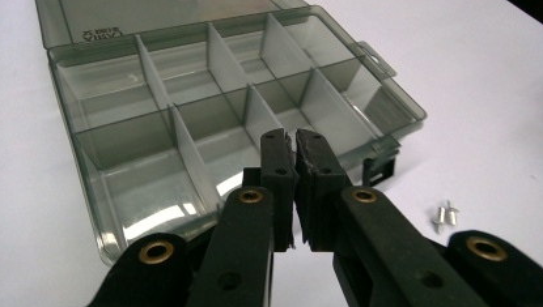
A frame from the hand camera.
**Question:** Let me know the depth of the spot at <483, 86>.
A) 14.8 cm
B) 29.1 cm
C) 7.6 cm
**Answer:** B) 29.1 cm

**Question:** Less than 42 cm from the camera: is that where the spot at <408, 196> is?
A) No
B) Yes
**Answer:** B) Yes

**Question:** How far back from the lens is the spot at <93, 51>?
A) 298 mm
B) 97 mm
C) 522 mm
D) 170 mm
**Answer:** D) 170 mm

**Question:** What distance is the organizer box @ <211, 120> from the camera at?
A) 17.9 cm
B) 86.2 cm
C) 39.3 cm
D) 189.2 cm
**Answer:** A) 17.9 cm

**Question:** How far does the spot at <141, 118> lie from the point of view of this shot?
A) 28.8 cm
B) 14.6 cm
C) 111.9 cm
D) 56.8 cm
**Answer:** B) 14.6 cm

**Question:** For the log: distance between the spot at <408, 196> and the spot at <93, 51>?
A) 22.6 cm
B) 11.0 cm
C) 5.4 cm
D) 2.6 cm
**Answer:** A) 22.6 cm

